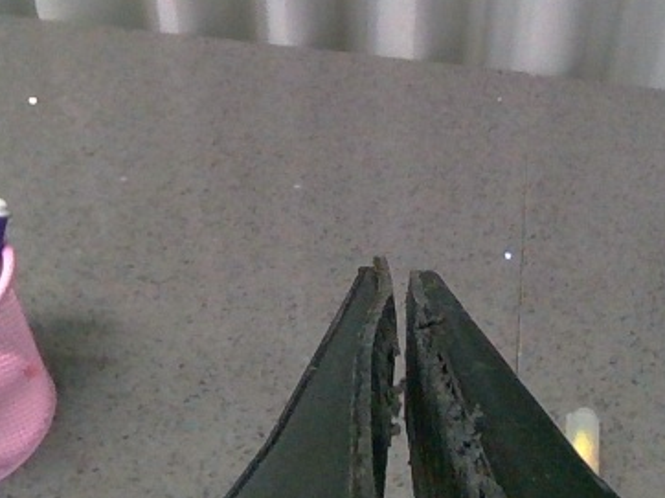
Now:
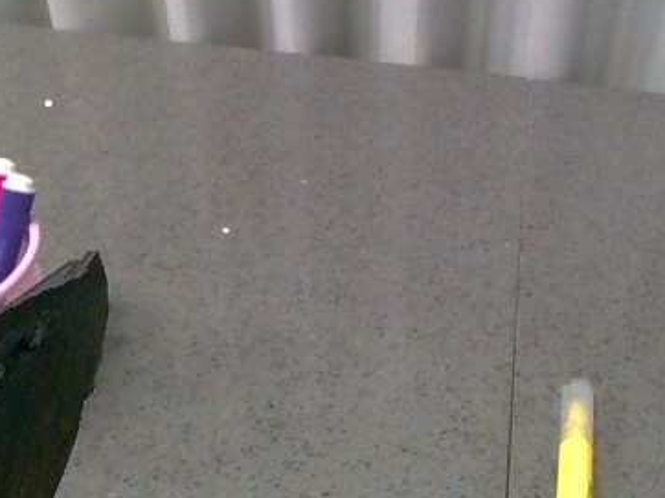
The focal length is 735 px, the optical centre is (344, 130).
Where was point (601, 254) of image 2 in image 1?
[607, 267]
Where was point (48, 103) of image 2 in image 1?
[33, 100]
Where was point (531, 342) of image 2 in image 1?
[534, 364]
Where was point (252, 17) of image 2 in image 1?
[245, 8]
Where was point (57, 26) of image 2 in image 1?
[43, 17]
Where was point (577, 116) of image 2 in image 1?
[581, 115]
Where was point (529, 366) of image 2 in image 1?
[532, 390]
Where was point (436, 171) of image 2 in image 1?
[435, 176]
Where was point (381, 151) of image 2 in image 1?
[378, 153]
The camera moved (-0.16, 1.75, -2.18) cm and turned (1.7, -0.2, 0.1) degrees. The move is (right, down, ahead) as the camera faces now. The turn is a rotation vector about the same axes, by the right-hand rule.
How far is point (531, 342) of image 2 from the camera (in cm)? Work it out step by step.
In image 1: (534, 364)
Lens distortion: small
Without the rotation = (534, 364) rotated by (-1.7, 0.2, -0.1) degrees = (539, 388)
Shift in y = 388 - 342 = 46 px
Pixels from centre = 388 - 130 = 258 px
Depth = (focal length × move down - pixels from centre × move ahead) / shift = (735 × 1.75 - 258 × (-2.18)) / 46 = (1286.25 - (-562.44)) / 46 = 1848.69 / 46 = 40.2 cm
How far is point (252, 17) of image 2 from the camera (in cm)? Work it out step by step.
In image 1: (245, 8)
Lens distortion: small
Without the rotation = (245, 8) rotated by (-1.7, 0.2, -0.1) degrees = (248, 31)
Shift in y = 31 - 17 = 14 px
Pixels from centre = 31 - 130 = -99 px
Depth = (focal length × move down - pixels from centre × move ahead) / shift = (735 × 1.75 - (-99) × (-2.18)) / 14 = (1286.25 - 215.82) / 14 = 1070.43 / 14 = 76.5 cm
